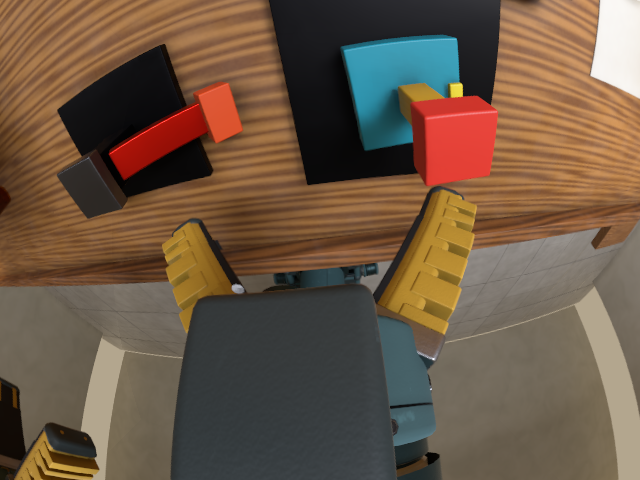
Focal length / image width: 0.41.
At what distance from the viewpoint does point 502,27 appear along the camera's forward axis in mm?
179

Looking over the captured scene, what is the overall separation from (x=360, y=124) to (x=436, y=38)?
0.383 feet

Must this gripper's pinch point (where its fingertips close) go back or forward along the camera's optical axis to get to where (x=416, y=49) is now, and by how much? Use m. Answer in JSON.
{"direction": "forward", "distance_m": 0.054}

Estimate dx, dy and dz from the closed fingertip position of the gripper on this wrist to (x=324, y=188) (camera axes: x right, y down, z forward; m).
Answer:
(0.009, -0.063, 0.229)

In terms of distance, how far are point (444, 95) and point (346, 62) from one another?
103mm

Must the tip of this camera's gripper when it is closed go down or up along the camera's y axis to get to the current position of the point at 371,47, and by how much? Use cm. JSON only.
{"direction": "up", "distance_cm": 16.0}

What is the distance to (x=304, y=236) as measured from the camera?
0.429 metres

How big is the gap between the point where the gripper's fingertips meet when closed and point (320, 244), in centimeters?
29.2

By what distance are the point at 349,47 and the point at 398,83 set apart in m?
0.057

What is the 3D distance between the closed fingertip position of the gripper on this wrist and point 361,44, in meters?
0.188

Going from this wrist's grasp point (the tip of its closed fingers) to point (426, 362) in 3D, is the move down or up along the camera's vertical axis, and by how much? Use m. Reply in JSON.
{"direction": "down", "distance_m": 0.042}

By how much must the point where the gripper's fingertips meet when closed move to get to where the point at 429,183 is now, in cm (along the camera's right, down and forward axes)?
(7.6, -3.0, 3.5)

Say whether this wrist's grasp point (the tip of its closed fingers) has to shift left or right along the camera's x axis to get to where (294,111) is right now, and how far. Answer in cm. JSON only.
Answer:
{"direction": "left", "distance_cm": 2.5}

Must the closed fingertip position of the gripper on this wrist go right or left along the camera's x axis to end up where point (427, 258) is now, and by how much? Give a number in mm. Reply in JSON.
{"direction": "right", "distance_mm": 40}

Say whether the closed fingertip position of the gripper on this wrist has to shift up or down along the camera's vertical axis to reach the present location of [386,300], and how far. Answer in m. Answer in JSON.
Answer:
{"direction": "down", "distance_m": 0.027}

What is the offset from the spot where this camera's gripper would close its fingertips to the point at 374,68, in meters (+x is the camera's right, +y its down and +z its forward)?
(0.051, -0.146, 0.070)

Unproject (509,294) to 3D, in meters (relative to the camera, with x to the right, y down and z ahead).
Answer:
(2.091, 0.601, 2.363)

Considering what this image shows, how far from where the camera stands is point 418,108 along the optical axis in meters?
0.139

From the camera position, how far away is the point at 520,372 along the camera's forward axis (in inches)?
107.73

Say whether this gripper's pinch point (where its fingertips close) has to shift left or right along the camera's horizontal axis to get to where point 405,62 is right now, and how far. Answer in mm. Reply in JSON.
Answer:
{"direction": "right", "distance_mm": 80}
